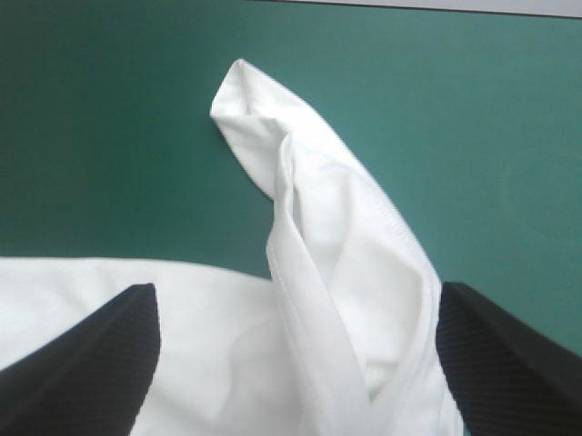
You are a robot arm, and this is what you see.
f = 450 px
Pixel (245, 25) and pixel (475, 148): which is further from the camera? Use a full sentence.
From the camera's viewpoint, the farther of pixel (245, 25) and pixel (475, 148) is pixel (245, 25).
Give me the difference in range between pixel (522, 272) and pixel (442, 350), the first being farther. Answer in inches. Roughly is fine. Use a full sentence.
The additional distance from the camera to pixel (522, 272), beyond pixel (442, 350), is 5 inches.
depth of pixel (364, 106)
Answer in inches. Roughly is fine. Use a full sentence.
Along the camera's viewing axis, pixel (364, 106) is 12 inches out.
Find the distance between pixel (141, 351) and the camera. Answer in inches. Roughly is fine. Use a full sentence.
The camera depth at pixel (141, 351) is 4 inches.
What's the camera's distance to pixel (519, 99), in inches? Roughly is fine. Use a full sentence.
The depth of pixel (519, 99) is 11 inches.
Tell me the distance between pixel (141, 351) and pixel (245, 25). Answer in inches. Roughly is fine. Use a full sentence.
A string stretched from pixel (141, 351) to pixel (245, 25) would measure 11 inches.
